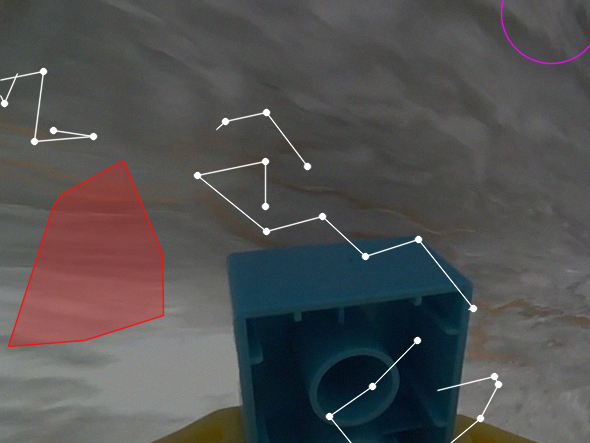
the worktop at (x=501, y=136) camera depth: 128 mm
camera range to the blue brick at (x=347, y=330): 70 mm
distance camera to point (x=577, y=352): 142 mm
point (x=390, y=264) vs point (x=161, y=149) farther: point (x=161, y=149)
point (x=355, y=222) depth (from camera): 133 mm
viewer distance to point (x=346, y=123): 128 mm
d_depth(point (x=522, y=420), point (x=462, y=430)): 69 mm
